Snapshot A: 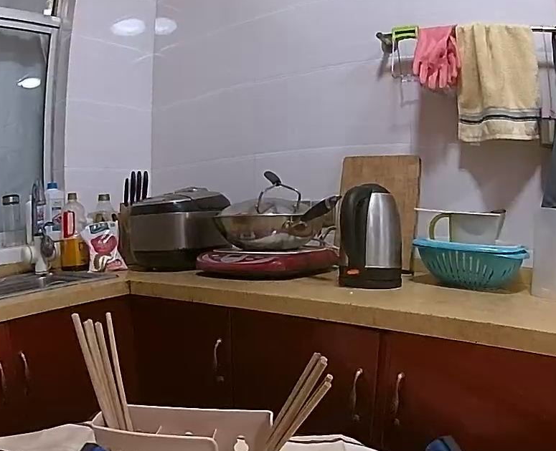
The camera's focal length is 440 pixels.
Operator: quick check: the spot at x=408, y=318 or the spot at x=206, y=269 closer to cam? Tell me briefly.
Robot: It looks like the spot at x=408, y=318 is nearer.
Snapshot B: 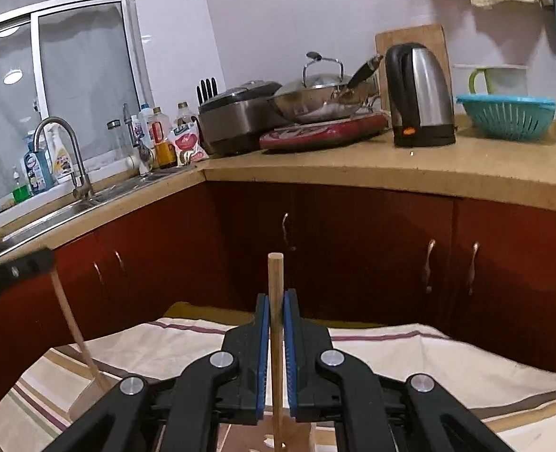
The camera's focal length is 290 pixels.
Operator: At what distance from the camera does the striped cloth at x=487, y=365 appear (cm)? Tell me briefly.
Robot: The striped cloth at x=487, y=365 sits about 28.5 cm away.
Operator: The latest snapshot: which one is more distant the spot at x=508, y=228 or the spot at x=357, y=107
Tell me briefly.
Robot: The spot at x=357, y=107 lies farther out.
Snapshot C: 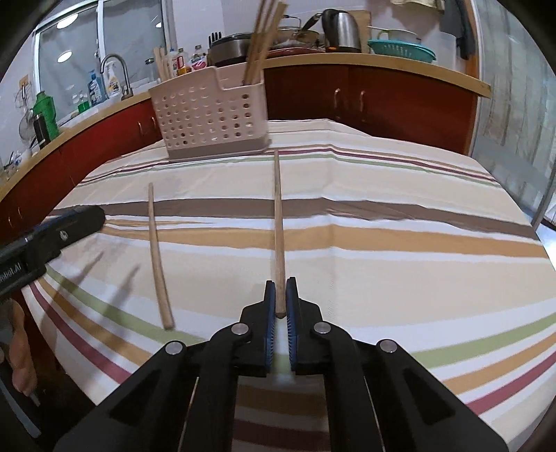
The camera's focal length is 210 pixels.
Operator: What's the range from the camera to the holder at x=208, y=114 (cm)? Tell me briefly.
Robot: The camera is 26.7 cm from the holder at x=208, y=114.
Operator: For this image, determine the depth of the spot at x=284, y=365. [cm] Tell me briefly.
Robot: 9.8 cm or so.
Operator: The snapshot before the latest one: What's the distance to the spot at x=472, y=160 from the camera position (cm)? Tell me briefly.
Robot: It's 40.1 cm away.
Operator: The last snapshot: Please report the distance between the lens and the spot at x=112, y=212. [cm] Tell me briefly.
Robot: The depth is 24.0 cm.
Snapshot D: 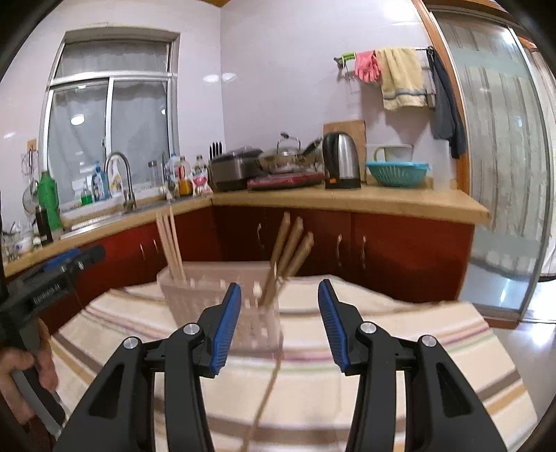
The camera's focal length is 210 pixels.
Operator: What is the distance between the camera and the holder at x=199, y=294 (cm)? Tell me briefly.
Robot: 27.6 cm.
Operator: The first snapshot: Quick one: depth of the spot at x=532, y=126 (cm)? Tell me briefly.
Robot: Around 103.7 cm.
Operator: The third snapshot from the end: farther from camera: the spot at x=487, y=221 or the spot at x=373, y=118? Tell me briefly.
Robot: Looks like the spot at x=373, y=118.
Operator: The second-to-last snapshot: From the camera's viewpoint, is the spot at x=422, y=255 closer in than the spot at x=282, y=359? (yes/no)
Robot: no
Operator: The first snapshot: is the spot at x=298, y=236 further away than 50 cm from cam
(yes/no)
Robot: yes
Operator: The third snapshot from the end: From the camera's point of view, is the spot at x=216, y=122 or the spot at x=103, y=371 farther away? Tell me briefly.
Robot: The spot at x=216, y=122 is further away.
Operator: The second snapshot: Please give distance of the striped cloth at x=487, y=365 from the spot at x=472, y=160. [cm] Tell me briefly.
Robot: That's roughly 32.3 cm.
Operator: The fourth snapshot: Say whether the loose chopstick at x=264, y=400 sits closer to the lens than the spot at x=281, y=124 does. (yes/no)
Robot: yes
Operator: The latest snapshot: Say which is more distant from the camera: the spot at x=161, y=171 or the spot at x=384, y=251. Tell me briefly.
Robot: The spot at x=161, y=171 is further away.
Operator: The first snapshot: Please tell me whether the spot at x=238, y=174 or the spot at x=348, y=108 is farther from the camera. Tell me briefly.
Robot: The spot at x=238, y=174 is farther.
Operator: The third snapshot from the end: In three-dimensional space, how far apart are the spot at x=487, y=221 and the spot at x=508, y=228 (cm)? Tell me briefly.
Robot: Looks like 3.8 cm.
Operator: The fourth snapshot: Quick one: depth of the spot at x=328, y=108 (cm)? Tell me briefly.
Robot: Looks like 108.2 cm.
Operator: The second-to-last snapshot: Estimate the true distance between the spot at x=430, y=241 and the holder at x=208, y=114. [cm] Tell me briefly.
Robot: Estimated: 32.0 cm.
